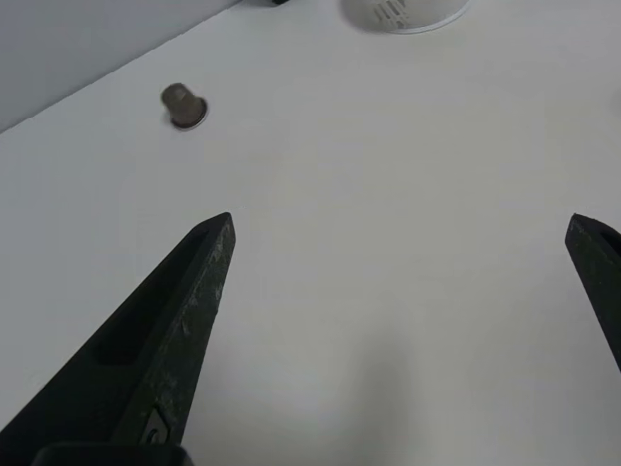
**Question:** distance from camera to the point at (95, 238)? No need to be exact.
**Answer:** 39 cm

**Question:** What depth does the camera see the point at (312, 372) at? No need to be exact.
**Answer:** 27 cm

**Question:** Is the distance from the camera to the point at (399, 192) greater than the distance to the point at (471, 372)?
**Answer:** yes

